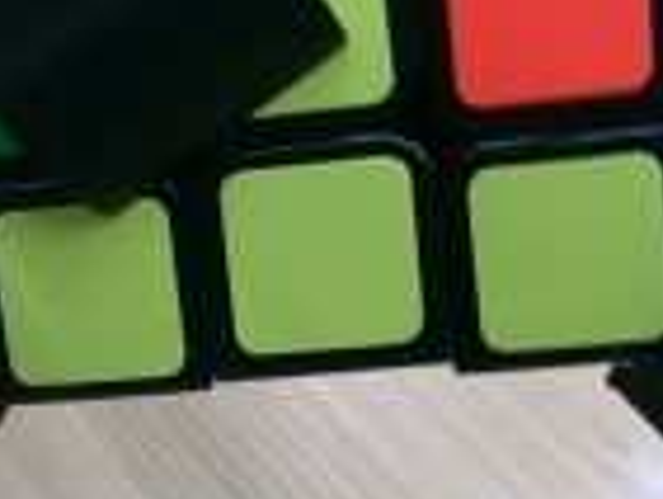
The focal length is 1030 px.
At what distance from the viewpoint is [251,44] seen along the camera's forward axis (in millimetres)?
71

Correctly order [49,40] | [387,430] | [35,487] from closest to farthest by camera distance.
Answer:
[49,40]
[35,487]
[387,430]

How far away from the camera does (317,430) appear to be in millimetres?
265

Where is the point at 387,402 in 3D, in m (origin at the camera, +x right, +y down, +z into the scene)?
(0.015, 0.041, 0.290)

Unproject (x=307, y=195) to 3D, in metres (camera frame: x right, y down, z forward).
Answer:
(-0.002, -0.004, 0.076)

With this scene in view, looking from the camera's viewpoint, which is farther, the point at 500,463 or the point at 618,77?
the point at 500,463

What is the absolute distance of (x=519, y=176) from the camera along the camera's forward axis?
0.077 metres

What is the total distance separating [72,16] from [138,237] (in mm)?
18

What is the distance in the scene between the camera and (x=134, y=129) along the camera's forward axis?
0.073 metres

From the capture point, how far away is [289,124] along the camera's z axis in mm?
75

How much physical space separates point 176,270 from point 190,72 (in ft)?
0.050

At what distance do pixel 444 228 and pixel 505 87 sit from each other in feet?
0.037

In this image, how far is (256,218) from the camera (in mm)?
76

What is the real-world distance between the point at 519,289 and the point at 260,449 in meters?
0.178

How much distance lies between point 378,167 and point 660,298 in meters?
0.024

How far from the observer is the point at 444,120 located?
0.076 meters

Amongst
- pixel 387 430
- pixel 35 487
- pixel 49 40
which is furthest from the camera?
pixel 387 430

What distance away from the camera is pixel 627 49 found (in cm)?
7.5

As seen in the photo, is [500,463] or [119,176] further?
[500,463]

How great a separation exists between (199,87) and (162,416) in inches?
7.00

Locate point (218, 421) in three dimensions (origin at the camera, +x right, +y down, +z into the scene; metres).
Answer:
(-0.028, 0.041, 0.249)

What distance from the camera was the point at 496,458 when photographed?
0.295 m

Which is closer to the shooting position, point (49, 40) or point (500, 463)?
point (49, 40)
